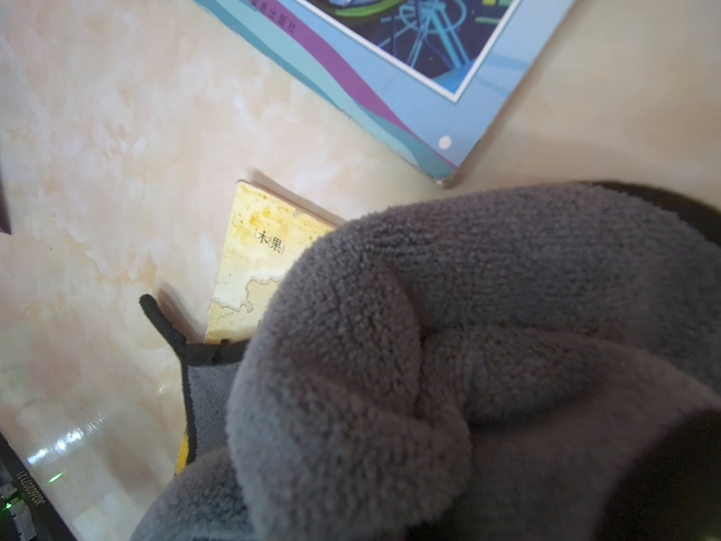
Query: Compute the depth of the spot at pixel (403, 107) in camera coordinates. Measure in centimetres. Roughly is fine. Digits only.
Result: 10
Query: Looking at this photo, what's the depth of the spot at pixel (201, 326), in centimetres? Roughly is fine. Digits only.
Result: 16
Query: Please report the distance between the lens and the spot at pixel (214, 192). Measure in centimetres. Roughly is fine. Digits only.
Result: 14
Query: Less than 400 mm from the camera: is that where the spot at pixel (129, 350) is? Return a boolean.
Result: True
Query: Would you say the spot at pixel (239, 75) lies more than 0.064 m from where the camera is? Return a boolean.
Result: True
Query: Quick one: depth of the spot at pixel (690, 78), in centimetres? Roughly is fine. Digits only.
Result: 8
